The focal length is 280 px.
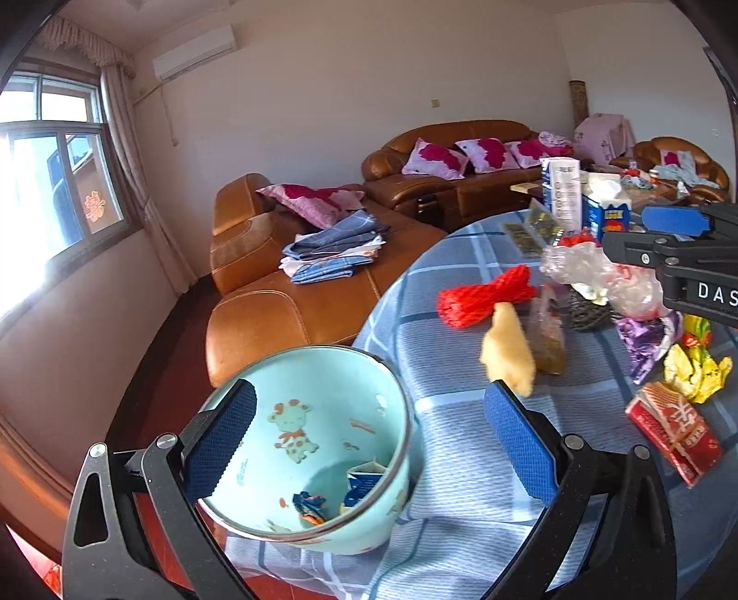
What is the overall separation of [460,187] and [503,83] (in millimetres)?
2045

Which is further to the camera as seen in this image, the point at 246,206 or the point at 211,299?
the point at 211,299

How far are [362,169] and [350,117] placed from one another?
0.525 metres

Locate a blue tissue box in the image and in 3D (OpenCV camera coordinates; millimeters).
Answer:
(604, 208), at (341, -137, 290)

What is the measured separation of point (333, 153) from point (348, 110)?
463mm

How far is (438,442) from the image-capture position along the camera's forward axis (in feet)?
0.568

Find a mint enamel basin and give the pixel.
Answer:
(294, 434)

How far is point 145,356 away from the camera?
145.2 centimetres

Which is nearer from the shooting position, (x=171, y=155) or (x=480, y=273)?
(x=480, y=273)

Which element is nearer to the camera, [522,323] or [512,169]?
[522,323]

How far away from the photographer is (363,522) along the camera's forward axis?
160 mm

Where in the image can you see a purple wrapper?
(646, 342)

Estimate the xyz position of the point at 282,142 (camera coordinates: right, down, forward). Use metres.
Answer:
(-0.782, -1.425, 2.168)

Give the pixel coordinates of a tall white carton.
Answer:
(565, 194)

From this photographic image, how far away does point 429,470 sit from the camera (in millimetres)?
167

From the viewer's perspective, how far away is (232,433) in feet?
0.280

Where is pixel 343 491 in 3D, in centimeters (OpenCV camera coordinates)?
(-3.8, 27.4, 34.9)

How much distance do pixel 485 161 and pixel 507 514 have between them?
2.487 meters

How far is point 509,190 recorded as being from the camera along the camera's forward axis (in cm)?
182.7

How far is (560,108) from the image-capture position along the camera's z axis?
2.545 metres

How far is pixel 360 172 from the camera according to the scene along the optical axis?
2477mm

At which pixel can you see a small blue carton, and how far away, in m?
(361, 480), 0.346 m

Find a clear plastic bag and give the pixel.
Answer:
(581, 268)
